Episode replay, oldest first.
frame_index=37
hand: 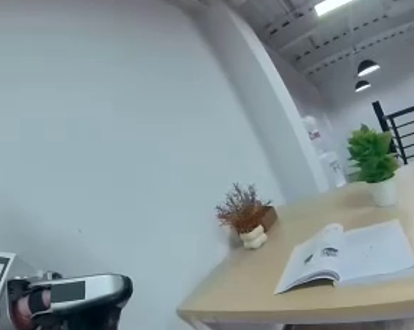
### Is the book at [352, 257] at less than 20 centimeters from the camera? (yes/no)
no

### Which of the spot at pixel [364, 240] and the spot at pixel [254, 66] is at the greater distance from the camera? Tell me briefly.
It would be the spot at pixel [254, 66].

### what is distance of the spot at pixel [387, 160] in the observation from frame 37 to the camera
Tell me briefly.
It's 60.5 centimeters away.

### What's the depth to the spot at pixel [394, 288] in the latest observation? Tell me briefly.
Depth: 28.5 centimeters.

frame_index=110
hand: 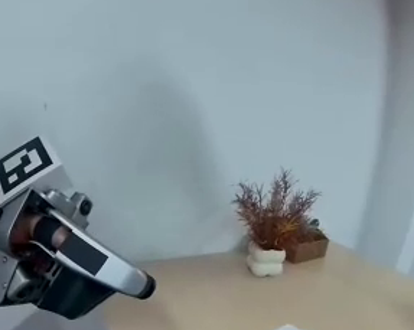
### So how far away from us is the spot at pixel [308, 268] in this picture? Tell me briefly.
I'd say 57.7 centimeters.

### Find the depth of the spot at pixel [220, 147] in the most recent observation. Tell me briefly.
Around 66.0 centimeters.

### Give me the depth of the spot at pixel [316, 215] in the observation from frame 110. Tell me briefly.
Depth: 89.3 centimeters.

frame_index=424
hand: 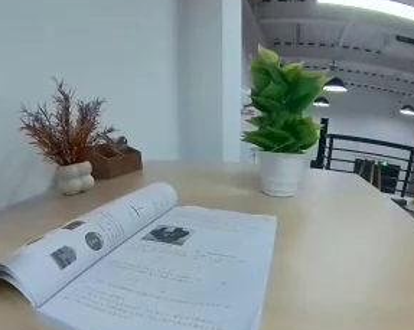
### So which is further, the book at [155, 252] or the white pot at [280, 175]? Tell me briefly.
The white pot sits farther back.

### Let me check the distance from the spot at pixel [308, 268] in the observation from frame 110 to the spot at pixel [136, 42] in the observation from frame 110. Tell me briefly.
My estimate is 78.9 centimeters.

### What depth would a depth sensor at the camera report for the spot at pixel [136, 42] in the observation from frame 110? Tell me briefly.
The spot at pixel [136, 42] in the observation from frame 110 sits about 54.1 centimeters away.

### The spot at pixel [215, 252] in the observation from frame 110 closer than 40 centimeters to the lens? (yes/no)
no

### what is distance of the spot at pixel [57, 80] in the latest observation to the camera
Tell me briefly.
Maybe 69.9 centimeters.

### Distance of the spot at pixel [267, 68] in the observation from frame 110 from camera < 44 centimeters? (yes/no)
no

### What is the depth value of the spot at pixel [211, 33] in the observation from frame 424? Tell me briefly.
146.7 centimeters, roughly.

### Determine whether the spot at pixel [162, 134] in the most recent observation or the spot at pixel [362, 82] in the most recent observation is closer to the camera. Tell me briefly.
The spot at pixel [162, 134] in the most recent observation, by the look of it.

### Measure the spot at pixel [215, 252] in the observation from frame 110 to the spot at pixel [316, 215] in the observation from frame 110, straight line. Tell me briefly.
It comes to 52.6 centimeters.

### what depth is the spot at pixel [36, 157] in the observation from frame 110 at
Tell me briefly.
About 18.1 centimeters from the camera.

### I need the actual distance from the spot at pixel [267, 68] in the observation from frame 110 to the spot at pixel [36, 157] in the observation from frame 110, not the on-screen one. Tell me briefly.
About 70.8 centimeters.

